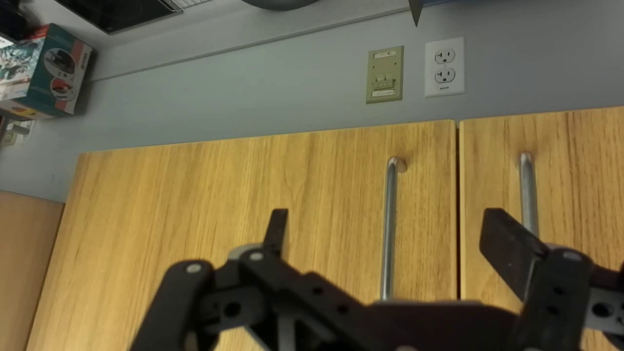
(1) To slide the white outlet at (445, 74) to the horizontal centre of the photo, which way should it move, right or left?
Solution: left
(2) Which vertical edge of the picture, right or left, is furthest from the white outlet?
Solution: left
